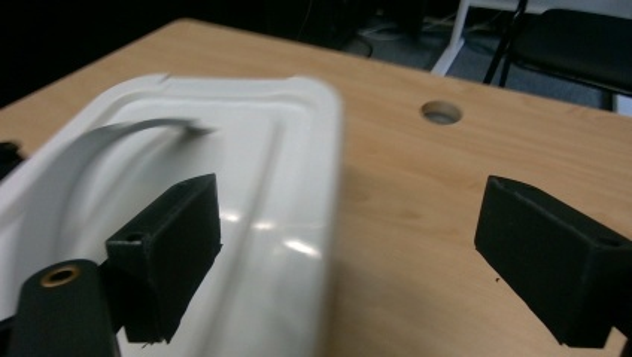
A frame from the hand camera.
Q: Is the distance from the camera to the point at <470, 45> smaller than the distance from the camera to the point at <57, 286>? Write 1 for yes and 0 for no.
A: 0
Q: The point at <401, 269> from the point at <64, 110>, distance?
A: About 487 millimeters, straight-line.
Q: Estimate the distance between the camera and the point at <437, 302>.
A: Roughly 243 millimeters from the viewpoint.
Q: Of the point at <346, 40> and the point at <401, 269>, which is a longer way from the camera?
A: The point at <346, 40> is the farther one.
Q: Find the distance between the point at <32, 182> and the point at <470, 45>.
A: The distance is about 2081 millimeters.
Q: Find the depth of the point at <64, 110>.
A: The depth is 446 millimeters.
